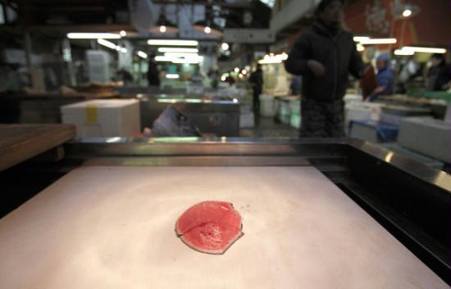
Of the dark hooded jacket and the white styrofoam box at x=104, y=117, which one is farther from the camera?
The dark hooded jacket.

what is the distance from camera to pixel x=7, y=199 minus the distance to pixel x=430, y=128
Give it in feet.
-3.6 feet.

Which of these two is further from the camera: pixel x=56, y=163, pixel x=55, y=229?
Pixel x=56, y=163.

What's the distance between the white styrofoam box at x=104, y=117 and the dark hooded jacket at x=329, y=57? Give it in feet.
7.1 feet.

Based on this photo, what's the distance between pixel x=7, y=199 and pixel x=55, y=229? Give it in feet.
1.7 feet.

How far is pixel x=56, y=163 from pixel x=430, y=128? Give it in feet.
10.3 feet.

